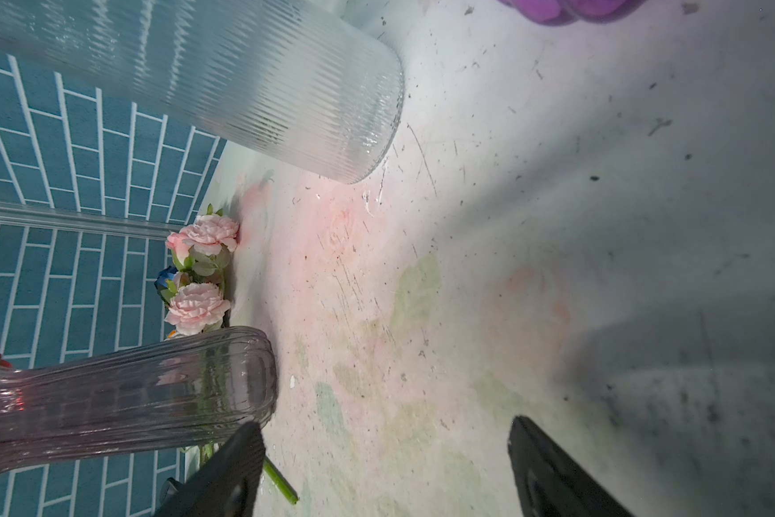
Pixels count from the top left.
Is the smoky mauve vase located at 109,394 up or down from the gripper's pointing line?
down
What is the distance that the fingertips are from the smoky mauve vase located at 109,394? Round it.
11 inches
